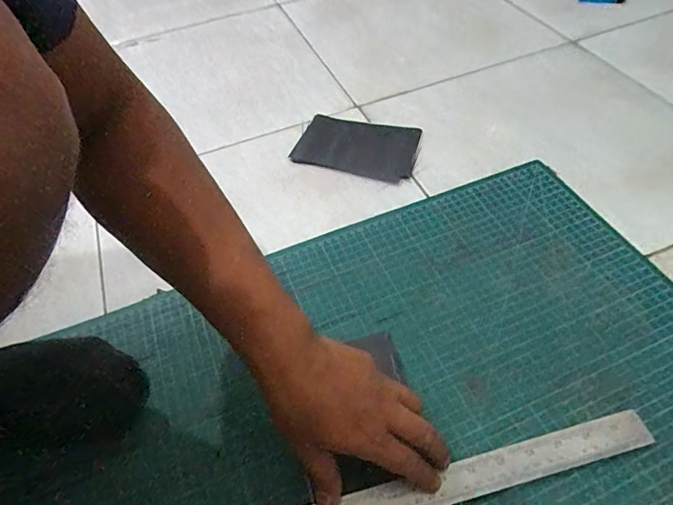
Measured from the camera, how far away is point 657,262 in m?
0.481

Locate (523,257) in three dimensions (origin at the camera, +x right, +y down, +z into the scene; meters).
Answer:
(0.207, 0.006, 0.496)

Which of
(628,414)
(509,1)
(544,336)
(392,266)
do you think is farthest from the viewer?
(509,1)

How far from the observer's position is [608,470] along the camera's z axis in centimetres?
35.6

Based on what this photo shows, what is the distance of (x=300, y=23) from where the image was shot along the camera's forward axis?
863 millimetres

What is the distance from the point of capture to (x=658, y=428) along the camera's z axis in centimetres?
37.2

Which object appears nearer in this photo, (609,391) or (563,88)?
(609,391)

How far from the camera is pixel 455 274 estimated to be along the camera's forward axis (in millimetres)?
487

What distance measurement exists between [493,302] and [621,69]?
1.546ft

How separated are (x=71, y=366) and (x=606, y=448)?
0.482 m

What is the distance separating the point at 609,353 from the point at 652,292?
88mm

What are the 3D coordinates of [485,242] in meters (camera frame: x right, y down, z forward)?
(0.171, -0.012, 0.514)

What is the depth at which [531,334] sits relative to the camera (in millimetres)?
442

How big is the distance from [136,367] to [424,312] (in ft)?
0.968

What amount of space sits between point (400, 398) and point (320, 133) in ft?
1.404

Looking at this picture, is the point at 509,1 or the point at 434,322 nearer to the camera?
the point at 434,322

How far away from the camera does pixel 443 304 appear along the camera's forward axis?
0.469 m

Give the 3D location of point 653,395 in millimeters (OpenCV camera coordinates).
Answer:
(278, 125, 392)

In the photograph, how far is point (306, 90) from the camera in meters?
0.744

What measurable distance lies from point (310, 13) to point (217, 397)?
0.769 metres

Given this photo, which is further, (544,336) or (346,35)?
(346,35)

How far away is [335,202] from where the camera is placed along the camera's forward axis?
57.5 cm

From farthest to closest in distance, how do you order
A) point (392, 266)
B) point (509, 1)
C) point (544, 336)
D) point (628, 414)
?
point (509, 1), point (392, 266), point (544, 336), point (628, 414)
